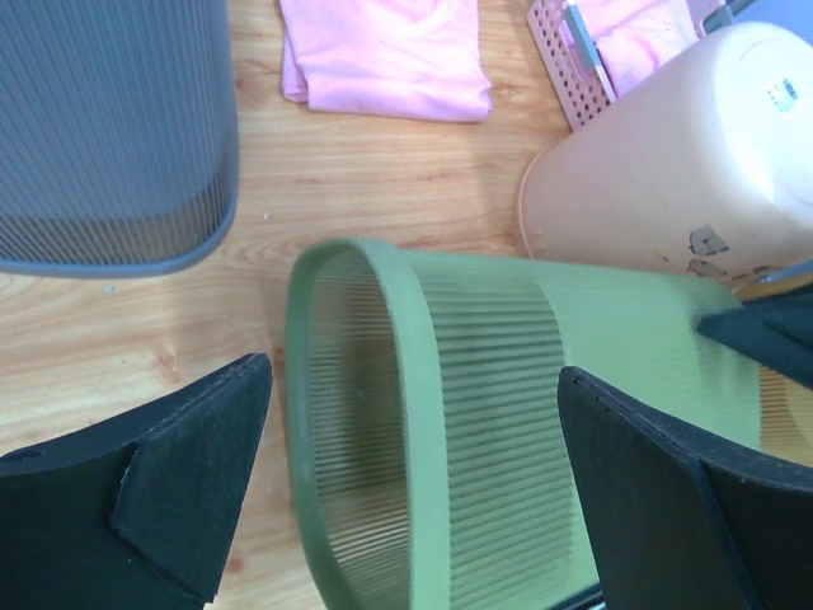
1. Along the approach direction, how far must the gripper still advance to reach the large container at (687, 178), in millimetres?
254 millimetres
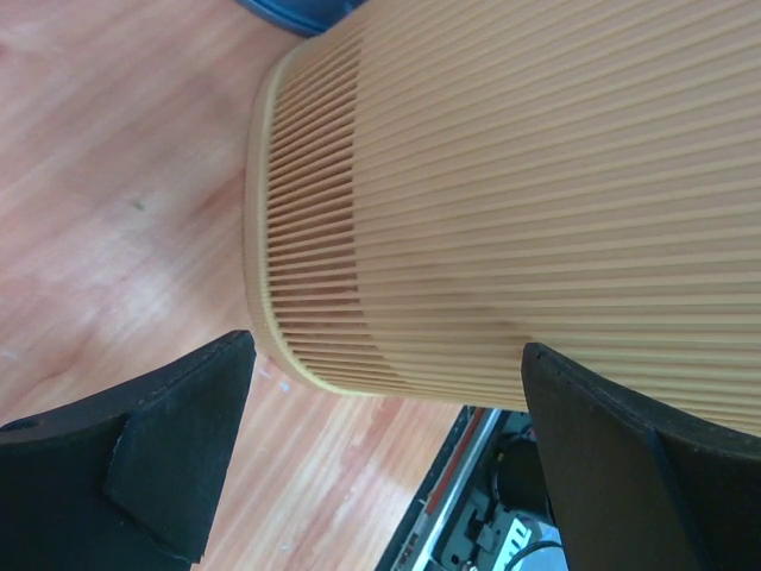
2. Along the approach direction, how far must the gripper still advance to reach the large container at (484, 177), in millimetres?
47 millimetres
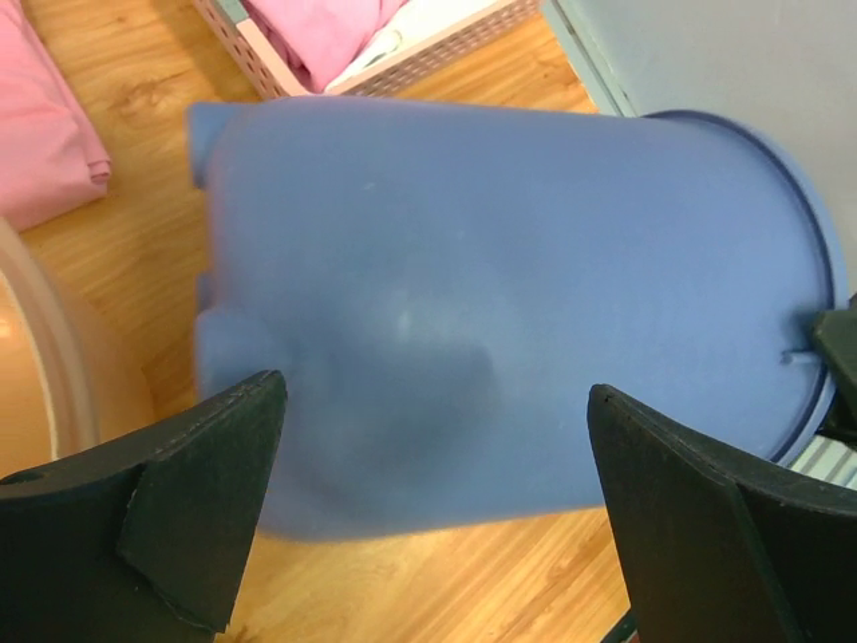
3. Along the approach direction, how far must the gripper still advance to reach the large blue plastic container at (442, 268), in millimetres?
42 millimetres
